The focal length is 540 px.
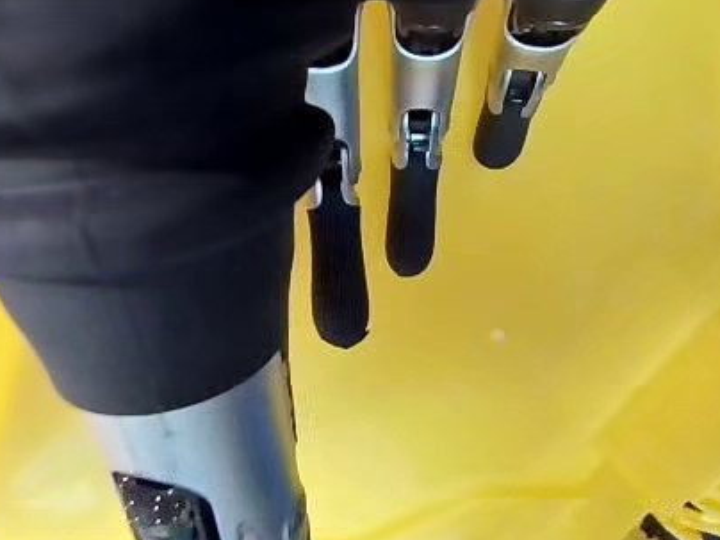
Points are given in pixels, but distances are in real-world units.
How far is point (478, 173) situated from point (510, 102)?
3.1cm

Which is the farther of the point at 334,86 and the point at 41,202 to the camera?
the point at 334,86

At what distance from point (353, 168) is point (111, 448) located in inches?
3.15

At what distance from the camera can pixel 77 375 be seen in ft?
0.19

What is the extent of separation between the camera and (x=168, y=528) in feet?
0.22

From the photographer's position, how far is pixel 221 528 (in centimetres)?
7.0

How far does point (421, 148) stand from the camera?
0.14 metres

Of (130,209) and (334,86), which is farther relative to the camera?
(334,86)

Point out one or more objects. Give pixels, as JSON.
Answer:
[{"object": "lid", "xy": [617, 278]}]

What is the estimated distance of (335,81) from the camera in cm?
11.1

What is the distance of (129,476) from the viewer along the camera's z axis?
6.6 centimetres

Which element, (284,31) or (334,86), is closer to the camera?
(284,31)

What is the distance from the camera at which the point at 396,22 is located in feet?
0.36

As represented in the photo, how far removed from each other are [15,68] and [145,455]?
0.04 meters

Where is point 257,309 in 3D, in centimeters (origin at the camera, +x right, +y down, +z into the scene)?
(-1.2, 0.5, 6.2)

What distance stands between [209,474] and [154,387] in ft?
0.05

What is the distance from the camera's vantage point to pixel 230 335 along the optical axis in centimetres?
6.1

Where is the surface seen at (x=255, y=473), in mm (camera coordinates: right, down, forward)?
(-14, 27, 70)
